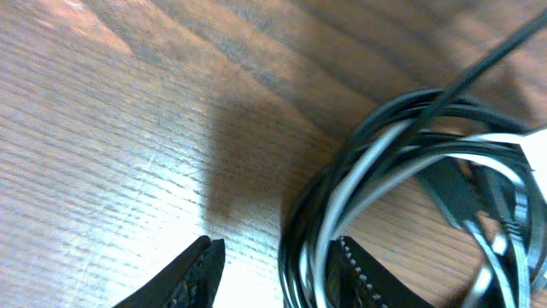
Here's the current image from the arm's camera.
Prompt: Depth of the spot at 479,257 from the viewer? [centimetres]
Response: 12.0cm

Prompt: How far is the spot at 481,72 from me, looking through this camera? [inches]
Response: 4.3in

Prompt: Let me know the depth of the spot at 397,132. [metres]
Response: 0.103m

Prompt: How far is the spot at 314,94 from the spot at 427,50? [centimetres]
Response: 4.8cm

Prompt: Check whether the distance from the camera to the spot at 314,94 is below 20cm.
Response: yes

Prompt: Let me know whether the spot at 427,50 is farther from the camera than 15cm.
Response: no

